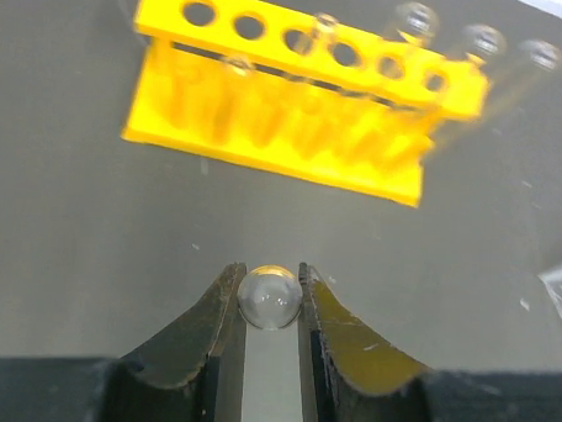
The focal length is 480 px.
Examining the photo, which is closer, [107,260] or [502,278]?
[107,260]

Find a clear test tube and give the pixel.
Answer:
(270, 301)

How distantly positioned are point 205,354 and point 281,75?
0.330 metres

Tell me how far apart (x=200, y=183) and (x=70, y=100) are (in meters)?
0.113

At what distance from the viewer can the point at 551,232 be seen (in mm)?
424

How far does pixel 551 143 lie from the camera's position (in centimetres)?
44.9

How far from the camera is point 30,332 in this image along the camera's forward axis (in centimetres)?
30.7

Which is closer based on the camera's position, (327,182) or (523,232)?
(327,182)

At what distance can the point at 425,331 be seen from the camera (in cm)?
37.3

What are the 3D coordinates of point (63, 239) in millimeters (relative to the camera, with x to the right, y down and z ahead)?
(-150, 20, 326)

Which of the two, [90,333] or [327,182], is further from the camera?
[327,182]

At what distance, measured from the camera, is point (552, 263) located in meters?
0.416

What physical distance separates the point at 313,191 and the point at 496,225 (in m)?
0.163

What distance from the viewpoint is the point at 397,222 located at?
391mm

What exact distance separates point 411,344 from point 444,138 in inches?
7.04

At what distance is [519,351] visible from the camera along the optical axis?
0.388m

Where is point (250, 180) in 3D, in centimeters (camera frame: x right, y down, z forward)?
(-2.3, -2.3, 37.0)

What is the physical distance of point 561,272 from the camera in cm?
41.1
